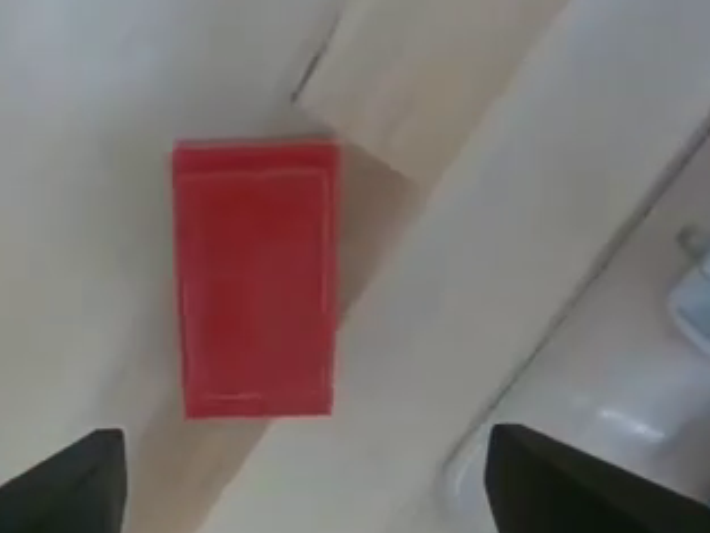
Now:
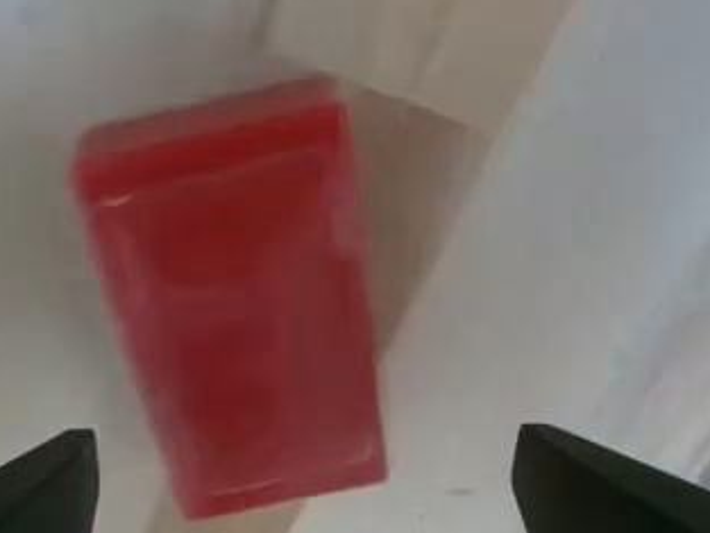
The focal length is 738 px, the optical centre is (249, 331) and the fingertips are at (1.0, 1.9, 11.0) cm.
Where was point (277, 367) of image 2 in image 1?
[269, 314]
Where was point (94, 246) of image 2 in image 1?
[172, 207]
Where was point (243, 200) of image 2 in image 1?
[269, 193]
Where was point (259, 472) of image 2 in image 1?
[245, 389]
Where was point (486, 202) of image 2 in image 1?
[420, 235]
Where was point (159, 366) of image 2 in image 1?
[194, 295]
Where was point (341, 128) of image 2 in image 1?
[336, 162]
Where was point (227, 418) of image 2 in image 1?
[230, 343]
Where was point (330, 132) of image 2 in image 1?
[329, 163]
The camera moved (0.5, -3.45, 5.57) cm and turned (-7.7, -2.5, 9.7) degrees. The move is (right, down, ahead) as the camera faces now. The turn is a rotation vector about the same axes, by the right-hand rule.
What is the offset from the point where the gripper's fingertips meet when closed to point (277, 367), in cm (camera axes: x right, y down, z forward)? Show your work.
In image 1: (269, 314)
Lens distortion: small
Without the rotation = (269, 314) rotated by (7.7, 2.5, -9.7) degrees = (290, 208)
Disparity in y = 208 − 367 = -159 px
Pixels from centre = 208 − 331 = -123 px
Depth = (focal length × move down − pixels from centre × move ahead) ÷ disparity = (738 × (-3.45) − (-123) × 5.57) ÷ (-159) = (-2546.1 − (-685.11)) ÷ (-159) = -1860.99 ÷ (-159) = 11.7 cm
Right of the camera = (x − centre x) × depth ÷ focal length = (277 − 249) × 11.7 ÷ 738 = 0.4 cm
Down from the camera = (y − centre y) × depth ÷ focal length = (367 − 331) × 11.7 ÷ 738 = 0.6 cm
Offset = (right, down, depth) − fingertips = (0.4, 0.6, 11.7) − (1.0, 1.9, 11.0) = (-0.6, -1.3, 0.7) cm
Between the fingers? maybe
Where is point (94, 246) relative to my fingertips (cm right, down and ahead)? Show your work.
In image 1: (172, 207)
Lens distortion: small
Without the rotation = (172, 207) rotated by (7.7, 2.5, -9.7) degrees = (174, 116)
Disparity in y = 116 − 246 = -130 px
Pixels from centre = 116 − 331 = -215 px
Depth = (focal length × move down − pixels from centre × move ahead) ÷ disparity = (738 × (-3.45) − (-215) × 5.57) ÷ (-130) = (-2546.1 − (-1197.55)) ÷ (-130) = -1348.55 ÷ (-130) = 10.4 cm
Right of the camera = (x − centre x) × depth ÷ focal length = (94 − 249) × 10.4 ÷ 738 = -2.2 cm
Down from the camera = (y − centre y) × depth ÷ focal length = (246 − 331) × 10.4 ÷ 738 = -1.2 cm
Offset = (right, down, depth) − fingertips = (-2.2, -1.2, 10.4) − (1.0, 1.9, 11.0) = (-3.2, -3.1, -0.6) cm
Between the fingers? no
